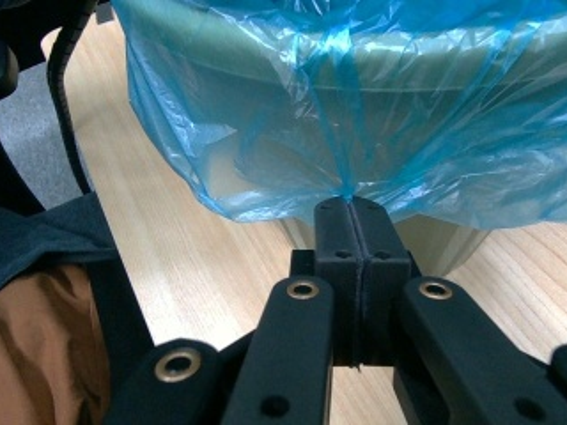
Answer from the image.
Please compute the straight-line distance between the small bin at (450, 241) and the spot at (326, 45). 6.1 inches
In this image, is the spot at (475, 314) over 1 inch away from the camera? Yes or no? Yes
Which is the more distant of the small bin at (450, 241) and the spot at (564, 231)? The spot at (564, 231)
how far is the spot at (475, 314) from the spot at (34, 77) in real life 75.3 inches
What's the depth to the spot at (96, 156)? 14.6 inches
How far does the camera sit from the spot at (296, 101)? 3.2 inches
